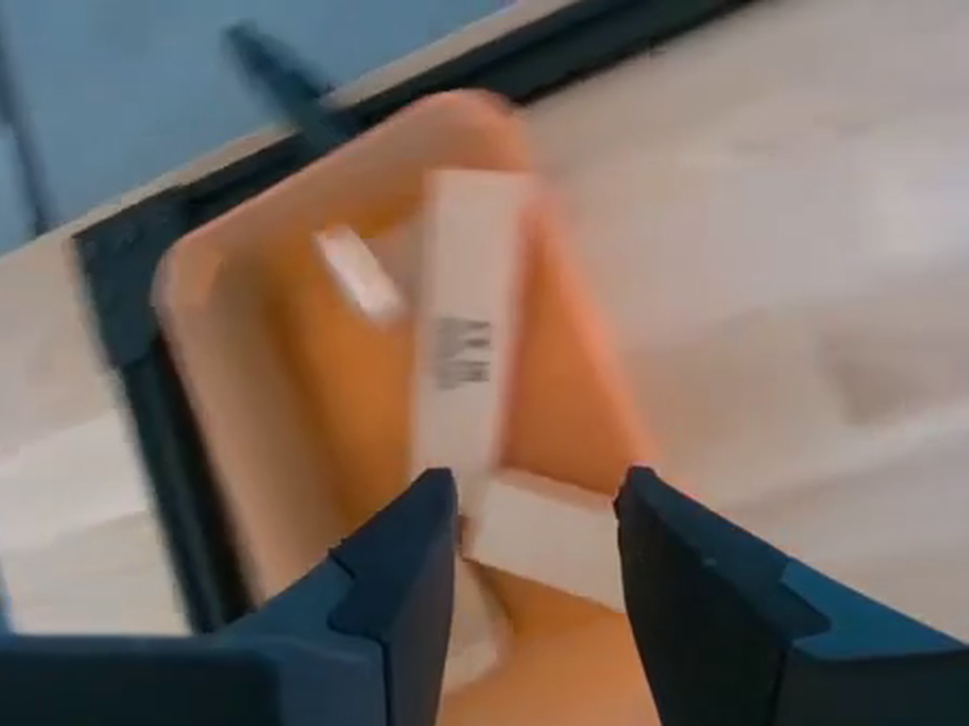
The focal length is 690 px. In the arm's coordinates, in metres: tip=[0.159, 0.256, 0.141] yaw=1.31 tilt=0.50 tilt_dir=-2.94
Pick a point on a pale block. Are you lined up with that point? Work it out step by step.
Pale block: pixel (544, 524)
Where the gripper would land: (587, 482)
Offset right in the image ≈ -0.012 m
Offset up in the image ≈ -0.013 m
Image right, in the arm's axes = (cos(yaw), sin(yaw)) = (cos(1.31), sin(1.31)) = (0.258, 0.966)
Image up, in the arm's axes = (-sin(yaw), cos(yaw)) = (-0.966, 0.258)
Move = offset right * image right + offset up * image up = -0.012 * (0.258, 0.966) + (-0.013) * (-0.966, 0.258) = (0.009, -0.015) m
Target = tip + move = (0.159, 0.256) + (0.009, -0.015) = (0.168, 0.241) m
Length of the move = sqrt(0.009^2 + (-0.015)^2) = 0.017 m
Lined up (within 0.02 m)? 0.017 < 0.02, so yes
